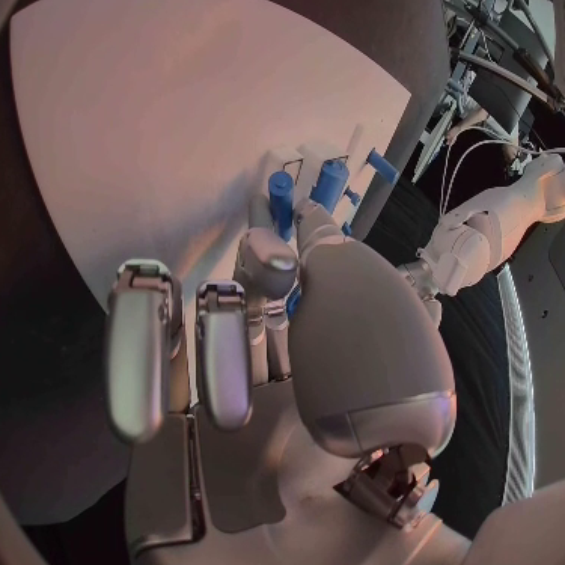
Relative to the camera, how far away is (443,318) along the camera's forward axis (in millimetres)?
1161

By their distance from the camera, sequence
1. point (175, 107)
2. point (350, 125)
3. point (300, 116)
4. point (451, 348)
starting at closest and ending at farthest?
point (175, 107)
point (300, 116)
point (350, 125)
point (451, 348)

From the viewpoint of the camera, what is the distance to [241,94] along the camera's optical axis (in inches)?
3.01

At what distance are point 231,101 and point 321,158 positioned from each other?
0.074 m

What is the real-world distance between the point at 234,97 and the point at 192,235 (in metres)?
0.064

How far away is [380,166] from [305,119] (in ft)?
0.477

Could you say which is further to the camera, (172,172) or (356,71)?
(356,71)

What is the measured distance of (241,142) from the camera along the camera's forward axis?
9.5cm

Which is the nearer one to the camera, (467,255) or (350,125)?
(350,125)

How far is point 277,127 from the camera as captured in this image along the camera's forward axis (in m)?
0.104

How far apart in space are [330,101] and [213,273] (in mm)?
133

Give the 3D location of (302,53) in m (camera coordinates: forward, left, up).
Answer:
(0.080, -0.009, 0.097)

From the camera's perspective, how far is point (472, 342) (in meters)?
1.155

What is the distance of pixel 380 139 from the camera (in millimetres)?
227

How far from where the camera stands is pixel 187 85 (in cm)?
5.8

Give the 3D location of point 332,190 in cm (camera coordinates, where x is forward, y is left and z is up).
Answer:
(14.3, -3.7, 5.5)

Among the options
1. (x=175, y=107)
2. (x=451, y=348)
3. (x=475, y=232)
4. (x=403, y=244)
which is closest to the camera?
(x=175, y=107)

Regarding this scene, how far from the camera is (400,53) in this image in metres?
0.134

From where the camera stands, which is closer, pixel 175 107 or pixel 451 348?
pixel 175 107

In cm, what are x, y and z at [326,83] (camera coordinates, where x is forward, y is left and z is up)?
(10.5, -2.7, 10.5)

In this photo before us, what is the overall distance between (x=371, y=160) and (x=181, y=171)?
0.729ft

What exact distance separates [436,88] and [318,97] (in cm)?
47.3

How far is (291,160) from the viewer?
11.5cm
